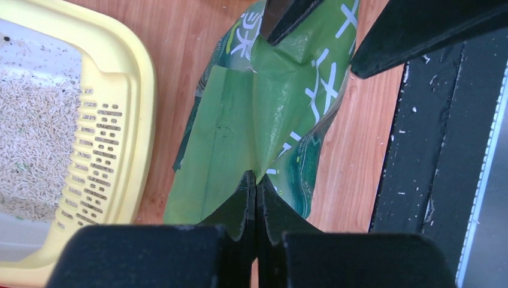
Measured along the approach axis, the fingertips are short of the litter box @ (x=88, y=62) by 12.2 cm.
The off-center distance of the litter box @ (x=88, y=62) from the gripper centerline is 15.2 cm left.
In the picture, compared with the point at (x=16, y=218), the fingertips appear higher.
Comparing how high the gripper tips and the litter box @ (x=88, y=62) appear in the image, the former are lower.
